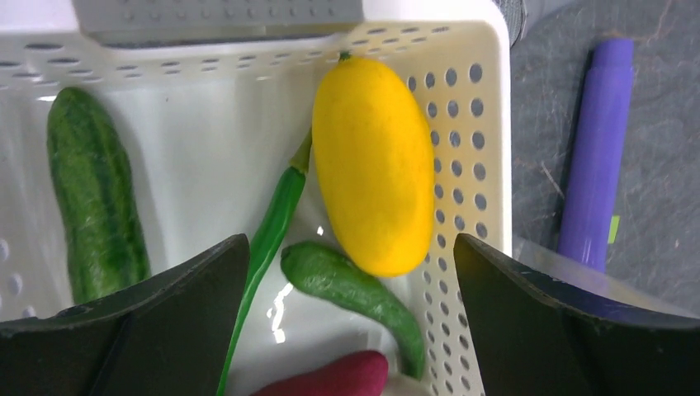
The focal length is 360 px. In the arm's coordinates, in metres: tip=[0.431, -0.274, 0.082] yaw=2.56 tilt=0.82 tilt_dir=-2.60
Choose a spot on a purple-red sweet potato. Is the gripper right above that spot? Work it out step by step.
Purple-red sweet potato: pixel (353, 375)
Going straight down, the gripper lands at: (305, 216)
Error right in the image ~ 0.019 m
Error up in the image ~ -0.093 m
Image right, in the arm's axes = (cos(yaw), sin(yaw)) = (cos(2.56), sin(2.56)) = (-0.836, 0.549)
Image up, in the arm's axes = (-sin(yaw), cos(yaw)) = (-0.549, -0.836)
Move = error right * image right + error up * image up = 0.019 * (-0.836, 0.549) + (-0.093) * (-0.549, -0.836) = (0.035, 0.088) m
Goal = tip + move = (0.431, -0.274) + (0.035, 0.088) = (0.466, -0.186) m
Distance to move = sqrt(0.035**2 + 0.088**2) = 0.095 m
Lined up (within 0.02 m)? 0.095 >= 0.02, so no
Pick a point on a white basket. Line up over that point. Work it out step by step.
White basket: pixel (207, 103)
Going straight down, the gripper lands at: (305, 216)
Error right in the image ~ -0.049 m
Error up in the image ~ 0.061 m
Image right, in the arm's axes = (cos(yaw), sin(yaw)) = (cos(2.56), sin(2.56)) = (-0.836, 0.549)
Image up, in the arm's axes = (-sin(yaw), cos(yaw)) = (-0.549, -0.836)
Move = error right * image right + error up * image up = -0.049 * (-0.836, 0.549) + 0.061 * (-0.549, -0.836) = (0.007, -0.078) m
Goal = tip + move = (0.431, -0.274) + (0.007, -0.078) = (0.438, -0.352) m
Distance to move = sqrt(0.007**2 + (-0.078)**2) = 0.078 m
Already lined up (within 0.02 m)? 0.078 >= 0.02, so no
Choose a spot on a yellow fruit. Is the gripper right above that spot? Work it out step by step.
Yellow fruit: pixel (372, 148)
Going straight down, the gripper lands at: (305, 216)
Error right in the image ~ 0.012 m
Error up in the image ~ 0.039 m
Image right, in the arm's axes = (cos(yaw), sin(yaw)) = (cos(2.56), sin(2.56)) = (-0.836, 0.549)
Image up, in the arm's axes = (-sin(yaw), cos(yaw)) = (-0.549, -0.836)
Move = error right * image right + error up * image up = 0.012 * (-0.836, 0.549) + 0.039 * (-0.549, -0.836) = (-0.031, -0.026) m
Goal = tip + move = (0.431, -0.274) + (-0.031, -0.026) = (0.400, -0.300) m
Distance to move = sqrt((-0.031)**2 + (-0.026)**2) = 0.040 m
Lined up (within 0.02 m)? 0.040 >= 0.02, so no
